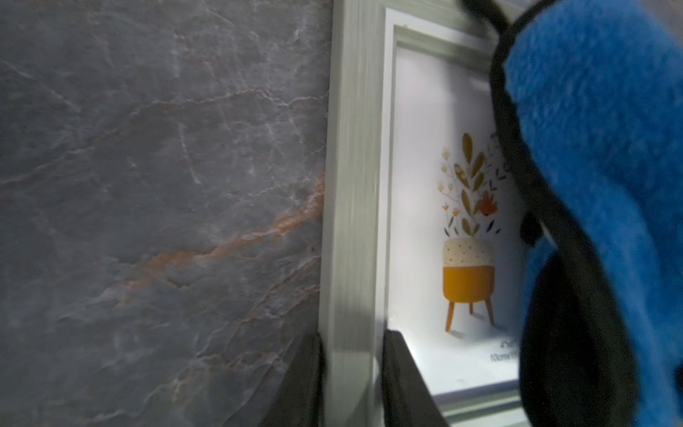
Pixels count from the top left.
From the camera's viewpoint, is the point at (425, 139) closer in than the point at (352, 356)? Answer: No
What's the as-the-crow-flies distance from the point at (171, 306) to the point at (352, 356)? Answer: 6.7 centimeters
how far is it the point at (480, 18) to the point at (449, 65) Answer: 2.8 centimeters
